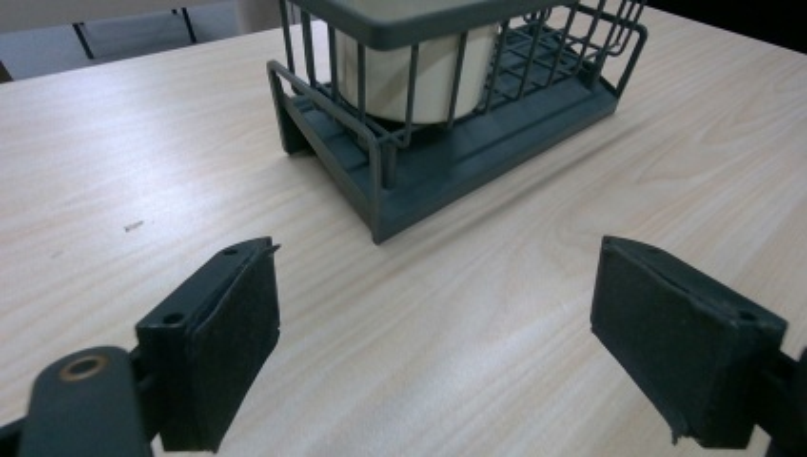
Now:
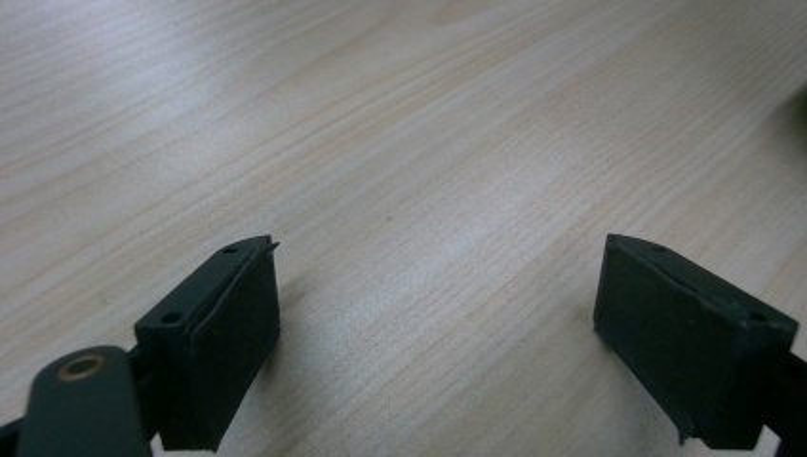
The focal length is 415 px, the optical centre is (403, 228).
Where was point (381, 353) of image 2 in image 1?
out of view
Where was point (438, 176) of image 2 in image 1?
out of view
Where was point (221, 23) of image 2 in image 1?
[281, 336]
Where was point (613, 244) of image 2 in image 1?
on the gripper
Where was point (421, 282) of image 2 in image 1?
out of view
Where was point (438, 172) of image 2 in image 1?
out of view
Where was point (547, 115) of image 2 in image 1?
out of view
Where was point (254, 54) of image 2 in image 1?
[313, 379]
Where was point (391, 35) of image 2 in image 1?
[442, 355]
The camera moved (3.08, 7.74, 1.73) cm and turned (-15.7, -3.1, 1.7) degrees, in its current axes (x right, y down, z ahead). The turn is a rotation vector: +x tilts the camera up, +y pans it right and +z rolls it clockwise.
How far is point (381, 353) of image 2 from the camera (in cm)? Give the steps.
Match in image 1: out of view, so can't triangulate
Depth ~ 10.0 cm
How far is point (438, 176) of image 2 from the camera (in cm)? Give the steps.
Match in image 1: out of view, so can't triangulate
Depth ~ 12.5 cm
